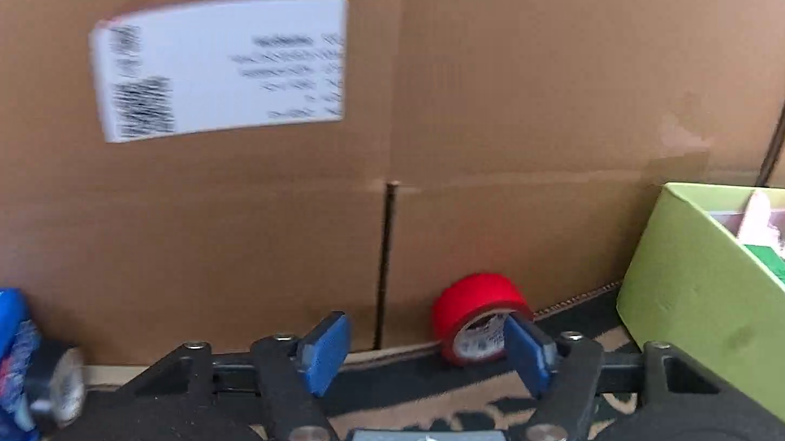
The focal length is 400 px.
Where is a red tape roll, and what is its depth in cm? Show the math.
Pixel: (470, 313)
Edge pixels: (440, 341), (520, 294)
Span in the image = √((520 − 440)² + (341 − 294)²) = 93 px
True span ≈ 4.3 cm
Distance = focal length × true span / span in the image = 400 × 4.3 / 93 = 18.5 cm
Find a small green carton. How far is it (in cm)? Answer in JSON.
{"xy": [696, 291], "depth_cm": 16.8}
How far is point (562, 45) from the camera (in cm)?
14.3
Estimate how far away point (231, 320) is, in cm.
16.1
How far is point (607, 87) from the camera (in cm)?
16.2
